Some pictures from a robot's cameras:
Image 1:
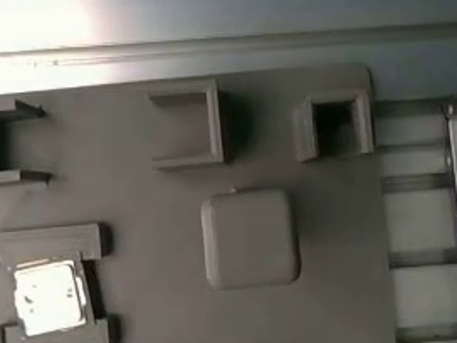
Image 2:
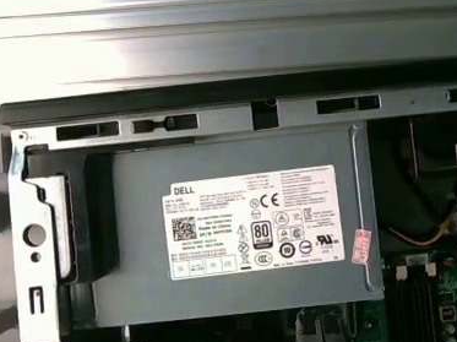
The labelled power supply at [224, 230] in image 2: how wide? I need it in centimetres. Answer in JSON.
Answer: {"value_cm": 7.7}
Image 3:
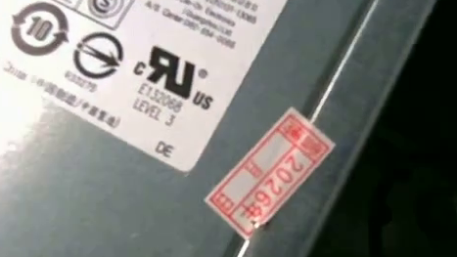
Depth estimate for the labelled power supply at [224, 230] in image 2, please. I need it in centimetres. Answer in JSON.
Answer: {"value_cm": 21.5}
